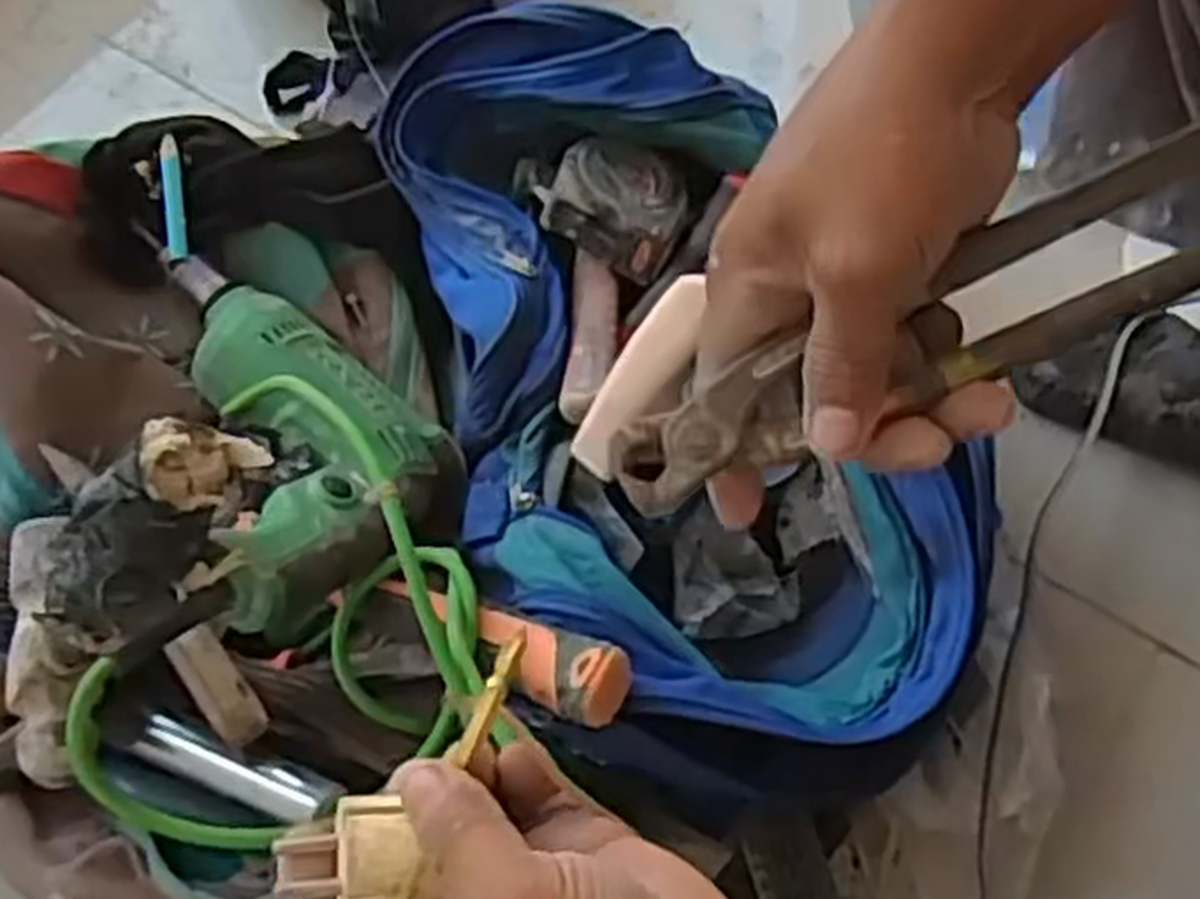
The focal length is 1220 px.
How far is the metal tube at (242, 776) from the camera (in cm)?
56.5
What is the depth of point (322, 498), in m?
0.563
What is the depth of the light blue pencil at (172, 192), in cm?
67.8
